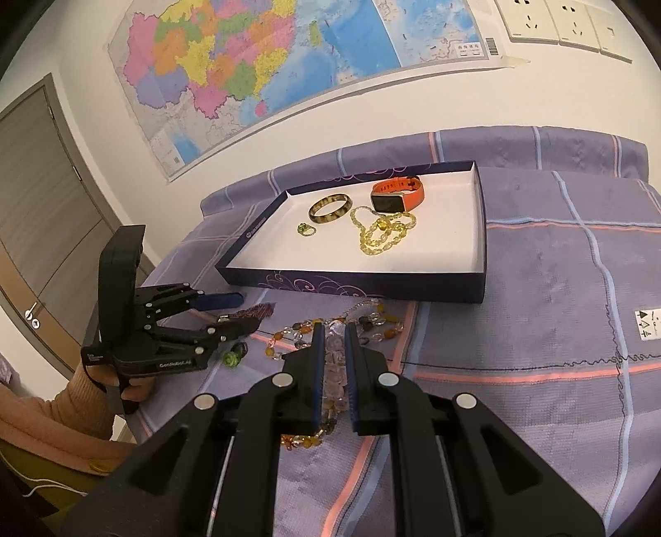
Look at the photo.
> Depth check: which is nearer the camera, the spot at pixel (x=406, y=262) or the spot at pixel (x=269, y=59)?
spot at pixel (x=406, y=262)
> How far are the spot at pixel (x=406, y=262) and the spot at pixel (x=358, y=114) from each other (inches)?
11.5
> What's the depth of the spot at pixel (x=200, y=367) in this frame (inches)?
6.7
